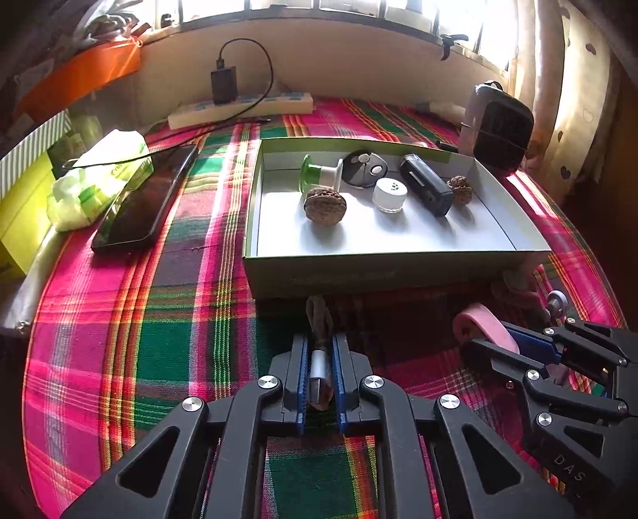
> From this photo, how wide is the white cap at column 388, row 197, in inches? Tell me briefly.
1.0 inches
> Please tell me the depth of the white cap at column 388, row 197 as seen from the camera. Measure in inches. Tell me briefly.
Around 7.1 inches.
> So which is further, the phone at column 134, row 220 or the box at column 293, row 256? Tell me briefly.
My answer is the phone.
